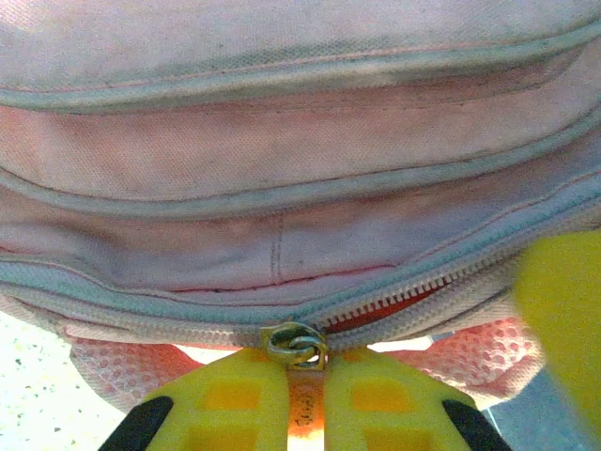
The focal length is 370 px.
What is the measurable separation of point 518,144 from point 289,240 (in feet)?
0.23

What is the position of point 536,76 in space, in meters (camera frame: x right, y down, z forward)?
(0.067, -0.042, 0.103)

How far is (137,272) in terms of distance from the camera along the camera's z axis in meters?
0.10

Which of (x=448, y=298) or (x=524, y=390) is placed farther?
(x=524, y=390)

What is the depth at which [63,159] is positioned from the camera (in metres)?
0.09

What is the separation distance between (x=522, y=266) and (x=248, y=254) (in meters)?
0.06

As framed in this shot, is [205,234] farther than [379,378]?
Yes

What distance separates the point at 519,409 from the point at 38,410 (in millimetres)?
213

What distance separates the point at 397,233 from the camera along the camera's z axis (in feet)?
0.32

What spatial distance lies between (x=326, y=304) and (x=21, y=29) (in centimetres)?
10.3

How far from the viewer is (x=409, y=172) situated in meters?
0.10

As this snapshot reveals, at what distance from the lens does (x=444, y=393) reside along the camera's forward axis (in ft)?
0.21

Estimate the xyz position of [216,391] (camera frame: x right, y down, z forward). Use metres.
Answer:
(-0.016, 0.031, 0.068)

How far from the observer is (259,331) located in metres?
0.08

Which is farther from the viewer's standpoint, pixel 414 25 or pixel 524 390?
pixel 524 390

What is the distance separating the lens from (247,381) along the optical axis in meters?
0.07

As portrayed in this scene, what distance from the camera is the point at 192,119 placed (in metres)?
0.09

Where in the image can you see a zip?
[423, 287]
